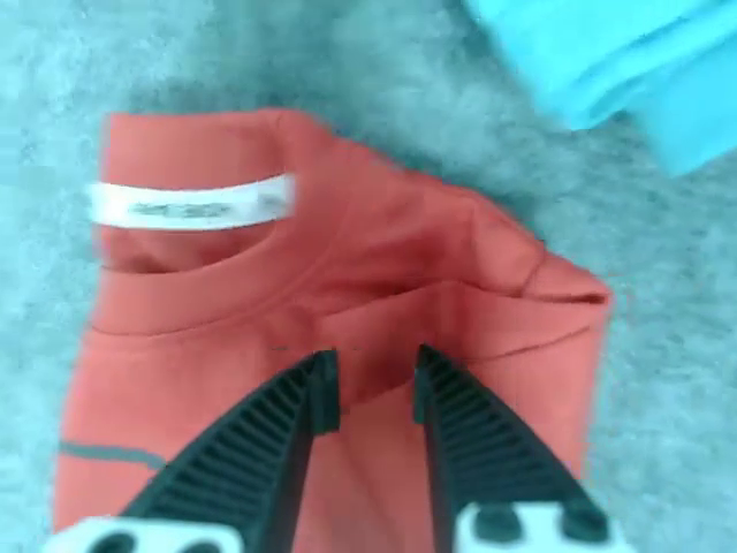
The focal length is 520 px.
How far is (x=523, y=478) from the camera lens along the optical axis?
0.082m

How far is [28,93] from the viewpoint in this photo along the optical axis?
0.506 feet

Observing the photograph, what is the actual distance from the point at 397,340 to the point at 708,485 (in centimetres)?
9.2

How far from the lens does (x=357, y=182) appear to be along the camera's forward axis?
0.112 metres

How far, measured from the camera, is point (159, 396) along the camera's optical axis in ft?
0.447

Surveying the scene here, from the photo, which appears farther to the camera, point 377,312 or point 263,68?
point 263,68

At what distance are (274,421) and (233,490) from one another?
0.019 meters

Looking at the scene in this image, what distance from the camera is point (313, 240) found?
11.6 cm

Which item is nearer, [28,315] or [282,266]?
[282,266]

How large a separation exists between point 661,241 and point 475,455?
0.081 meters

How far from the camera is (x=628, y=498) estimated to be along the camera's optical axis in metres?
0.139

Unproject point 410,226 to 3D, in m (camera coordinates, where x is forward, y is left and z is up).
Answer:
(0.113, -0.010, 0.011)

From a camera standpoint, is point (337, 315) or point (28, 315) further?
point (28, 315)

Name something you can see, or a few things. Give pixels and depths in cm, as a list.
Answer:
- white label (189, 205): 12.7 cm
- red shirt (344, 265): 11.9 cm

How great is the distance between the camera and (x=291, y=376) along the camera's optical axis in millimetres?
114

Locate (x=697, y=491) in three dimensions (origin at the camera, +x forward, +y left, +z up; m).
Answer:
(0.136, -0.086, -0.056)

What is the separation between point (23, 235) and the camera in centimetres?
16.0

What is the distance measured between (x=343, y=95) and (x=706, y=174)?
0.094 meters
